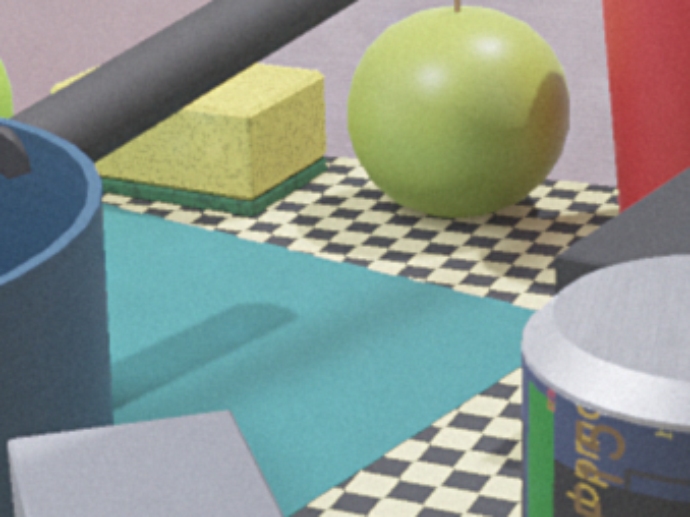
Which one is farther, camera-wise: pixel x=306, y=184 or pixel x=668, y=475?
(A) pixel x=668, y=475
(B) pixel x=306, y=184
B
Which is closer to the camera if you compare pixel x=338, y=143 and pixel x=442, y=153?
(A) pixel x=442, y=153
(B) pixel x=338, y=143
A
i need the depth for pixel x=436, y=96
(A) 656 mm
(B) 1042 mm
A
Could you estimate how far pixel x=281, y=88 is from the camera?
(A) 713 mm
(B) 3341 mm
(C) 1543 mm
A
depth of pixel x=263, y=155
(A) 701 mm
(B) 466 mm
A
